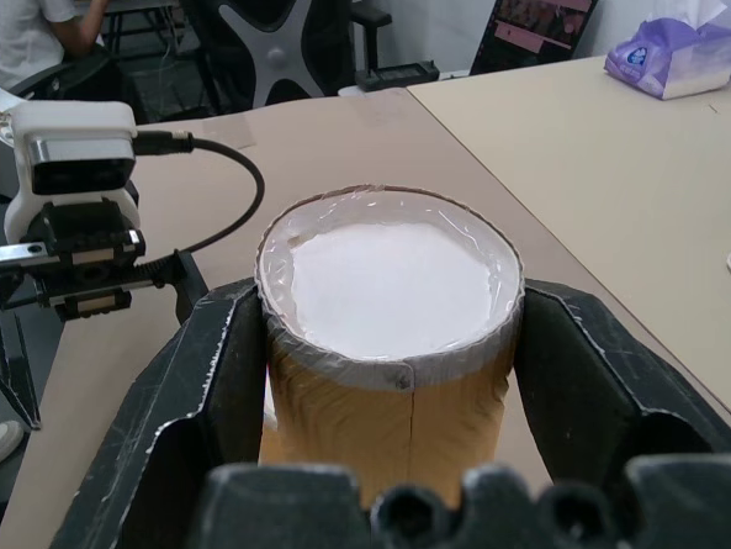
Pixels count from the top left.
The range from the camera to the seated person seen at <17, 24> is 47.3 inches.
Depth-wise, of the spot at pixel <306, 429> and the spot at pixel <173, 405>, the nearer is the spot at pixel <173, 405>.
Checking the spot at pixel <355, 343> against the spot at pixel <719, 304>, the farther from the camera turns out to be the spot at pixel <719, 304>.
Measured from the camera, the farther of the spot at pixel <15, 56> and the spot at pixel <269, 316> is the spot at pixel <15, 56>.
